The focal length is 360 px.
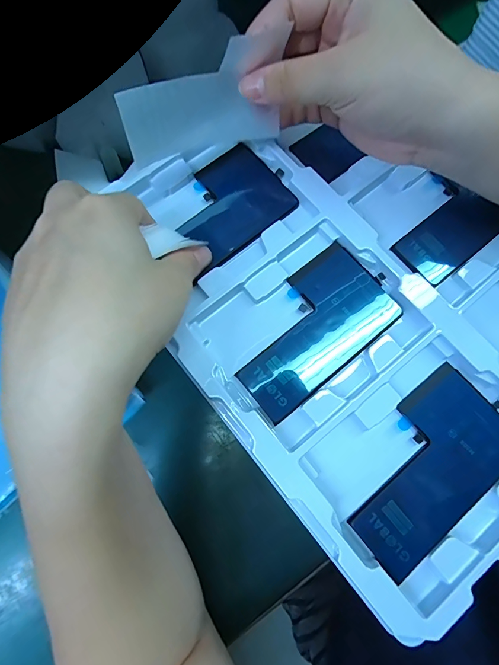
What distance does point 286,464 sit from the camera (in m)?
0.20

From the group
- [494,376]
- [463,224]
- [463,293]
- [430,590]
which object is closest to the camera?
[430,590]

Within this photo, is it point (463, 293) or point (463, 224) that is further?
point (463, 224)

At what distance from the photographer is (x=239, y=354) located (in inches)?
8.85

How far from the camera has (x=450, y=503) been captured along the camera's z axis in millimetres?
198

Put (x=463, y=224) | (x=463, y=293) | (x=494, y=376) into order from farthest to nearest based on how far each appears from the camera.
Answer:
1. (x=463, y=224)
2. (x=463, y=293)
3. (x=494, y=376)

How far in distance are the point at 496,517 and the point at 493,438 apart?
43mm

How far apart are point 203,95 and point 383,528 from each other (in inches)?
10.24

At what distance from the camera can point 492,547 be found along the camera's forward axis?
188mm

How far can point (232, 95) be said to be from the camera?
20.6 cm

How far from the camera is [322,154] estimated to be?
25.8cm

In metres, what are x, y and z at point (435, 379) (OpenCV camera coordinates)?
(0.114, 0.029, 0.219)

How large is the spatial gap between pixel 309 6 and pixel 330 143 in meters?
0.08

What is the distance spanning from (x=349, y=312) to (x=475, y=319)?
78mm

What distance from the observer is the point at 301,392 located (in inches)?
8.47

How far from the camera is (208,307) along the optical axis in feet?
0.74

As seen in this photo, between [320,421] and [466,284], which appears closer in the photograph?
[320,421]

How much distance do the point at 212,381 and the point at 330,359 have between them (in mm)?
74

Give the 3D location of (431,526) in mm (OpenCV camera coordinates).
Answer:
(100, 106, 195)

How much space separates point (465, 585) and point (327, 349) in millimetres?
141

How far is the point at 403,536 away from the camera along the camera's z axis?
193mm

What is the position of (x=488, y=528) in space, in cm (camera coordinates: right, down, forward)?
(13.4, 11.0, 19.9)
